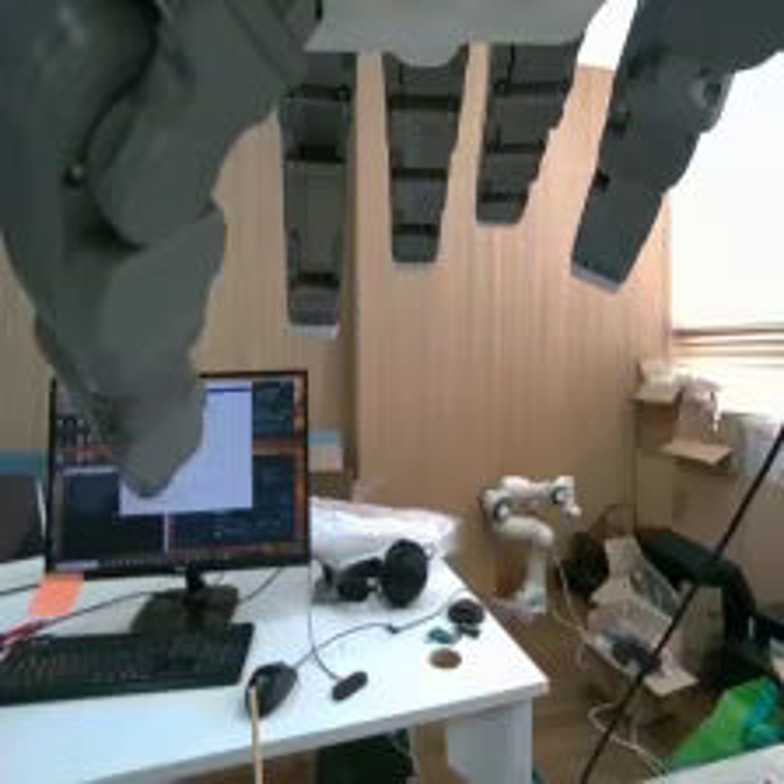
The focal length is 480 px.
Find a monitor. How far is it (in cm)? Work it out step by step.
Pixel: (239, 502)
Opposite edges: (52, 486), (307, 481)
Size in the image = sqrt((307 - 52)^2 + (486 - 481)^2) = 255 px
Real size: about 52.8 cm
Depth = focal length * real size / size in the image = 480 * 52.8 / 255 = 99.4 cm
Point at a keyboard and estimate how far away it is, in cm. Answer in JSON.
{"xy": [92, 666], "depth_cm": 83.9}
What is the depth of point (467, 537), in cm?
279.2
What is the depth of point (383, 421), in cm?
262.7
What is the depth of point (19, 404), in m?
2.335
